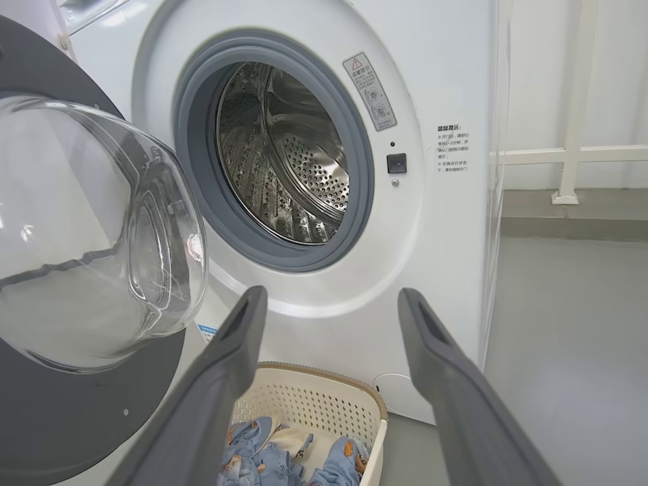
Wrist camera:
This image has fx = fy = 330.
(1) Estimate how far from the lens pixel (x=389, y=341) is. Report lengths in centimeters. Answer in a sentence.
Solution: The camera is 48.6 cm from pixel (x=389, y=341).
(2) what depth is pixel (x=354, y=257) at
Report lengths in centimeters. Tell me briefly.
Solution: Somewhere near 46.3 cm.
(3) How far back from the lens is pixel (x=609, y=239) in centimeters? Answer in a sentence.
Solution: It's about 91.9 cm away.
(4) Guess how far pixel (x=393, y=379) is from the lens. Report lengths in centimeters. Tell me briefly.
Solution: Estimated at 51.9 cm.
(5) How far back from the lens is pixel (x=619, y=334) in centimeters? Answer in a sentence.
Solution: That's 64.9 cm.
